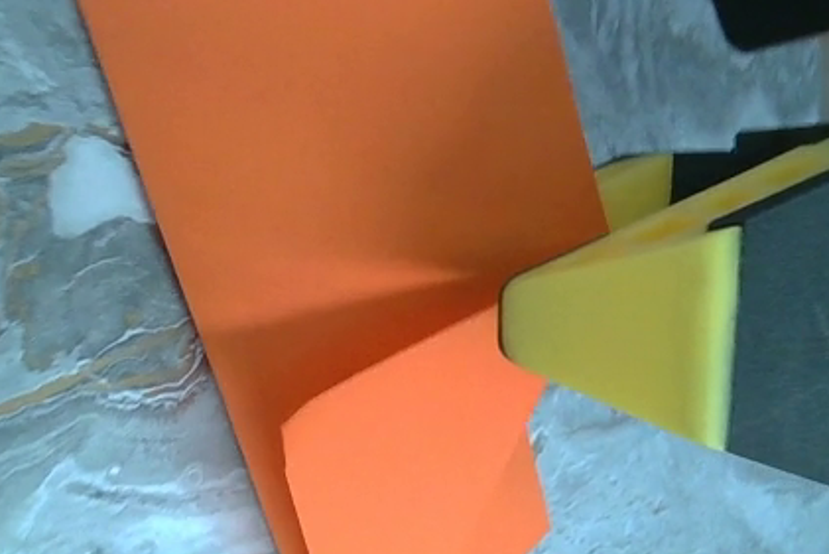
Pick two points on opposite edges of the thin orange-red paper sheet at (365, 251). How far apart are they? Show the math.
Real size: about 8.9 cm
Edge pixels: (191, 313), (589, 174)
Size in pixels = sqrt((589 - 191)^2 + (313 - 174)^2) = 422 px
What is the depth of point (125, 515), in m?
0.145
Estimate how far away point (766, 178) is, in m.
0.132
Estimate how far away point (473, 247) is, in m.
0.162
